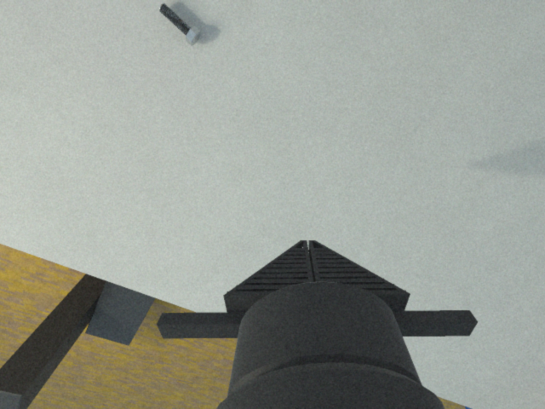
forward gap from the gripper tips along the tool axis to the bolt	79 millimetres
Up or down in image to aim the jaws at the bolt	up
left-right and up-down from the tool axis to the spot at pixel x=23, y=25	left: 180 millimetres, then up: 109 millimetres
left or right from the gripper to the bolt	left
